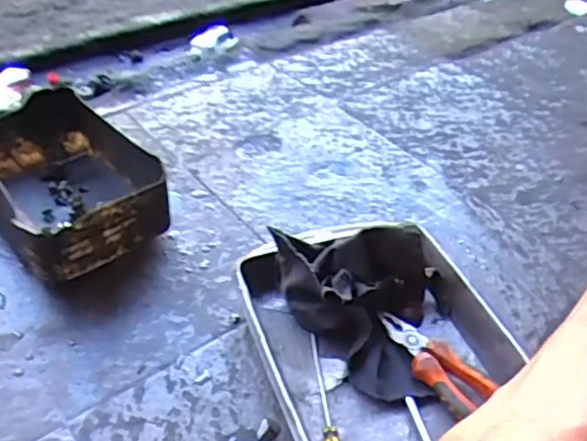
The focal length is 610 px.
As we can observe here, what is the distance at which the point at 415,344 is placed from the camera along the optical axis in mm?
617

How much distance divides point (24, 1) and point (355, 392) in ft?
3.957

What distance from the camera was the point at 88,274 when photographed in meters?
0.692

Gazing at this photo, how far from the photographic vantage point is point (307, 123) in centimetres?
94.7

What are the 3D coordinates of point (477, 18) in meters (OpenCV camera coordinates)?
(0.414, -0.453, 1.371)

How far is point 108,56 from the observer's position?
4.065ft

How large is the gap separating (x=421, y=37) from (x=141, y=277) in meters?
0.801

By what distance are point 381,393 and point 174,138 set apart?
51.6cm

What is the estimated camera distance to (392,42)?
1.174m

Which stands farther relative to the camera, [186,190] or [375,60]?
[375,60]

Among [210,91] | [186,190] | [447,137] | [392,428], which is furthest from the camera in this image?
[210,91]

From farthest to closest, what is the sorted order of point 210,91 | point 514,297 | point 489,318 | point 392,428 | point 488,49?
point 488,49 → point 210,91 → point 514,297 → point 489,318 → point 392,428

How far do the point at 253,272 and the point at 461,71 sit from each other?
25.09 inches

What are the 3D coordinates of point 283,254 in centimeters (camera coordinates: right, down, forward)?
(-1.1, 3.6, 64.8)

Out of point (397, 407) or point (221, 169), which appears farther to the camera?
point (221, 169)

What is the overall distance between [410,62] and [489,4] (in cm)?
46.4

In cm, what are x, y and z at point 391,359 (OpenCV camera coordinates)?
(9.8, 13.9, 60.7)

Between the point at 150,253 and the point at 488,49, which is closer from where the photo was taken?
the point at 150,253

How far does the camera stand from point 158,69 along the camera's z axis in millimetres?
1138

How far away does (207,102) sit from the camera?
996 millimetres

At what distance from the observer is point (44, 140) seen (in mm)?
842

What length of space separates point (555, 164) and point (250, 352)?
0.554m

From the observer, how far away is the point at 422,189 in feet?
2.755
